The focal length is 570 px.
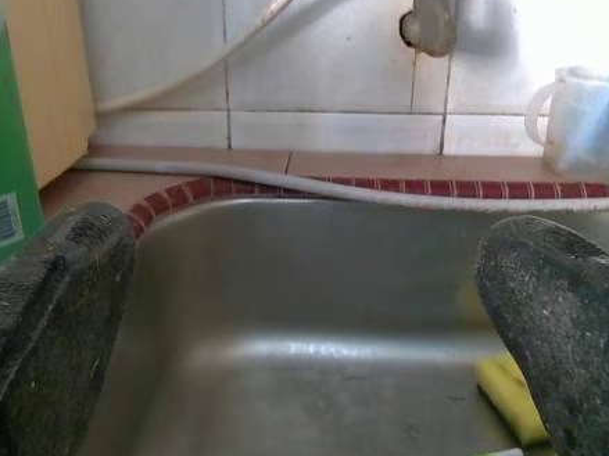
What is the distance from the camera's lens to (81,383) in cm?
7.9

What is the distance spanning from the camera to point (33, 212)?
29.2 centimetres

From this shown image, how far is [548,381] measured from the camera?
8.6cm

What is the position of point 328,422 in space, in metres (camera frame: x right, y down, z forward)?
(0.017, 0.145, 0.431)

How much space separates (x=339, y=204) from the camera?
0.431 m

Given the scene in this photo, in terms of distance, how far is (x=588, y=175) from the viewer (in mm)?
440

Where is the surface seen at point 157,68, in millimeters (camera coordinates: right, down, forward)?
(-129, -141, 477)

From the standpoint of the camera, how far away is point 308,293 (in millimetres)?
465

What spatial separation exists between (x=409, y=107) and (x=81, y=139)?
27.7cm

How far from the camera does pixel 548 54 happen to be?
1.517ft

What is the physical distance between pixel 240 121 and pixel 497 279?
42.3cm

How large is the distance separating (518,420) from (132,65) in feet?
1.368

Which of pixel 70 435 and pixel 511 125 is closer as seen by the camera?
pixel 70 435

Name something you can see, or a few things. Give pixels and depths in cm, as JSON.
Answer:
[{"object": "cup", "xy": [584, 124], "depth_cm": 42.6}]

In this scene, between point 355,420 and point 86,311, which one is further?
point 355,420

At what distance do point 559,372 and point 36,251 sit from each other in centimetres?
7.6

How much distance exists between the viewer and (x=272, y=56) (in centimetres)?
47.2

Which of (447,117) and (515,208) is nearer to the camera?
(515,208)
